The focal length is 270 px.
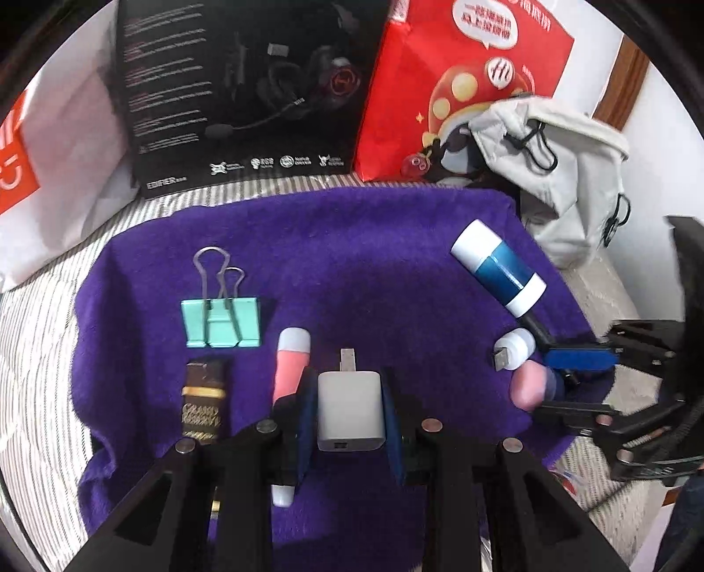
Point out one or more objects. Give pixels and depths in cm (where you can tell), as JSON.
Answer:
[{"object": "purple towel", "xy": [373, 246], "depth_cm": 19.4}, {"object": "black headset box", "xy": [247, 88], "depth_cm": 14.6}, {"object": "teal binder clip", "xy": [221, 328], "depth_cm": 13.1}, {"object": "white shopping bag", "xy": [57, 144]}, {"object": "pink tube", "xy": [288, 369], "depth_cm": 12.5}, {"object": "white USB charger", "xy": [350, 411], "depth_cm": 9.7}]

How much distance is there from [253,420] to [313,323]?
0.210 feet

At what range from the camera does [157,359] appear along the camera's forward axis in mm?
122

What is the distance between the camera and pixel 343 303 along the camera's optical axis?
0.16 m

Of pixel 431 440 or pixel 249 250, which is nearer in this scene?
pixel 431 440

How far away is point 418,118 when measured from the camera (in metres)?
0.19

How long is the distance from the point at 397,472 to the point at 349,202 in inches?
6.35

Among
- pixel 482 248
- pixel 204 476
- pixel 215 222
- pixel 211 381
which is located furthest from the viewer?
pixel 482 248

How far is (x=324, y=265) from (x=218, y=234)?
73 millimetres

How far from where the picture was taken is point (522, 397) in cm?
13.6

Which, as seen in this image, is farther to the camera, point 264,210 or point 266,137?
point 266,137

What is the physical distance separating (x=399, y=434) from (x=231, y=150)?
237mm

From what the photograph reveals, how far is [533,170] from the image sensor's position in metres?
0.17

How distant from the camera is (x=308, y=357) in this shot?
0.438 ft

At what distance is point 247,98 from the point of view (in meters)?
0.15

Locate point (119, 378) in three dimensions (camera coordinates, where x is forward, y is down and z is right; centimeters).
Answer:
(9.7, 3.7, -11.6)

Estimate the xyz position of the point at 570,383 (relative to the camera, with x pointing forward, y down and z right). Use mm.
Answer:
(145, 59, 167)

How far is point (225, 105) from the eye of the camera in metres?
0.15
